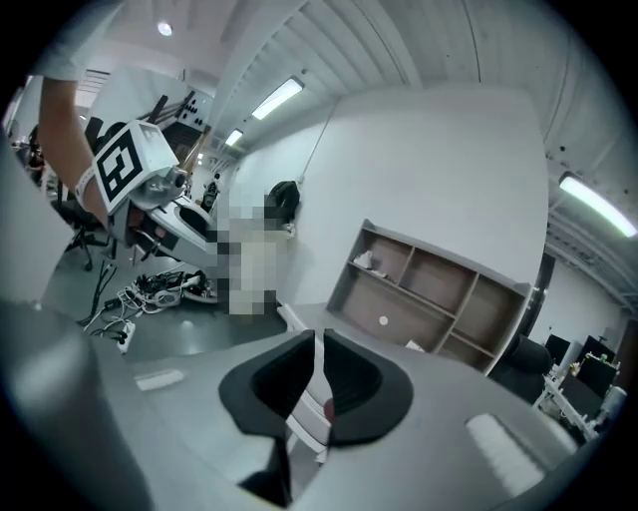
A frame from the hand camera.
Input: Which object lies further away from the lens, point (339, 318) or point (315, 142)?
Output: Point (315, 142).
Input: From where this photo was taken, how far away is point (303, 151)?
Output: 162.4 centimetres.
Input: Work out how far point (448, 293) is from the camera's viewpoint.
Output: 59.6 centimetres.
